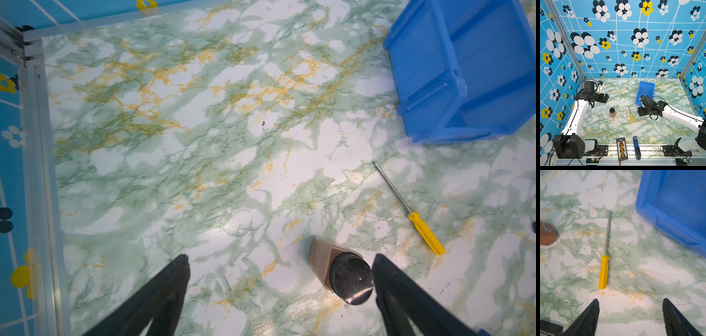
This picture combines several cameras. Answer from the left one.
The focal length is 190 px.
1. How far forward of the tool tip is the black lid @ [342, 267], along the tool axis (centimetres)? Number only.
6.5
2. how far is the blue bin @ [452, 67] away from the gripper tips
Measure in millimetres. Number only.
335
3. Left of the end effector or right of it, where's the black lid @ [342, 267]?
right
